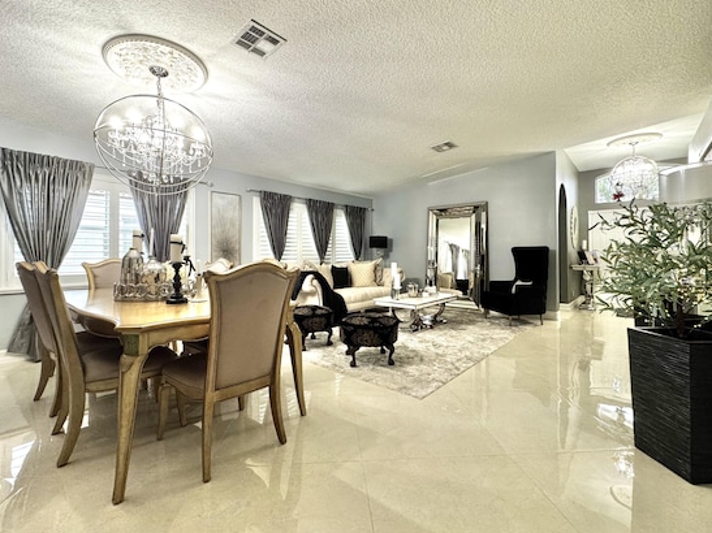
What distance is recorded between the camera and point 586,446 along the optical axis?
6.48 ft

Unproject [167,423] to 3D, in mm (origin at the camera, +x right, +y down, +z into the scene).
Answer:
(-1262, 1036, 2224)

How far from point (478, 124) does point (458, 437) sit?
3.40 m

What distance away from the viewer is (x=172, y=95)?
2868 mm

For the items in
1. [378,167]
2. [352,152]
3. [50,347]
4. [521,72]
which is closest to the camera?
[50,347]

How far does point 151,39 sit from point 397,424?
303 centimetres

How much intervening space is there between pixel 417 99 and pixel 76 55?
2754 millimetres

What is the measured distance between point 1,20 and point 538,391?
4.50 meters

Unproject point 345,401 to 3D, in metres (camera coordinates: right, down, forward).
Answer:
(-0.08, 1.02, 2.55)

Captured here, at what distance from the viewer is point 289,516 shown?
1.43m

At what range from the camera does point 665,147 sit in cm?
588

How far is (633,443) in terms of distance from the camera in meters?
2.00

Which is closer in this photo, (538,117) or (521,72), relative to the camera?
(521,72)

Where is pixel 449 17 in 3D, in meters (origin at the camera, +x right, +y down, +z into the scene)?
(0.60, -1.61, 2.00)

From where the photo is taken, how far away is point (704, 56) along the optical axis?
253 centimetres

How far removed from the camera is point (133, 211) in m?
4.26

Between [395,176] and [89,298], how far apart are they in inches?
201

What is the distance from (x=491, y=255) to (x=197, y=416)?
224 inches

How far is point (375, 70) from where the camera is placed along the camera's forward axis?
258 centimetres

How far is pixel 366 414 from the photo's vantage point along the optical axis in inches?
92.3

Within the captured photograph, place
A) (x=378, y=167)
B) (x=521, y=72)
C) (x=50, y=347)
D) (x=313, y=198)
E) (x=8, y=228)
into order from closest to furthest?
(x=50, y=347)
(x=521, y=72)
(x=8, y=228)
(x=378, y=167)
(x=313, y=198)

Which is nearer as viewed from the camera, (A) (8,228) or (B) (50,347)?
(B) (50,347)
